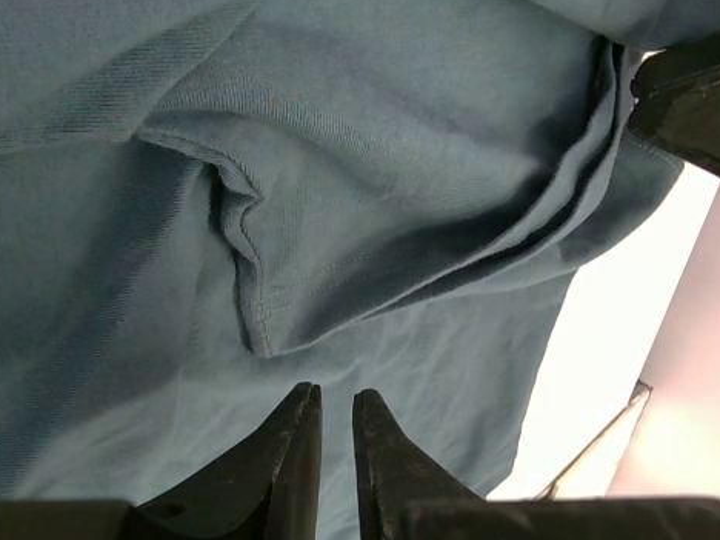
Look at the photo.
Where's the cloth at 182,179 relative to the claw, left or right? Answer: left
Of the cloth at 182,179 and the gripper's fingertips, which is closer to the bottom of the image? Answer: the gripper's fingertips
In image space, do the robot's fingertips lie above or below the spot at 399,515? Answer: above
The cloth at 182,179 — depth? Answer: 12.4 cm
